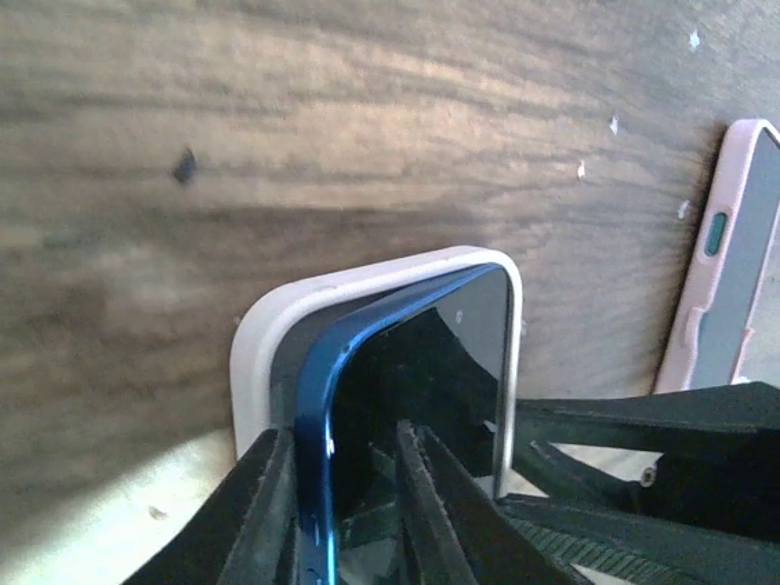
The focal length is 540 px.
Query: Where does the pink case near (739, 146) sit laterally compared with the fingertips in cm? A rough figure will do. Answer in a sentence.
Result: Measured sideways from the fingers, the position of the pink case near (739, 146) is 17 cm right.
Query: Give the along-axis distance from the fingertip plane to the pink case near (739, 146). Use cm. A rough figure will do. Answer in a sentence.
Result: For the fingertips to be even with the pink case near (739, 146), the arm must advance 16 cm.
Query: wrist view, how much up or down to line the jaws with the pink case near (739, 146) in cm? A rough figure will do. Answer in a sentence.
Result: Looking through the wrist camera, the vertical separation between the gripper's forward line and the pink case near (739, 146) is 2 cm up.
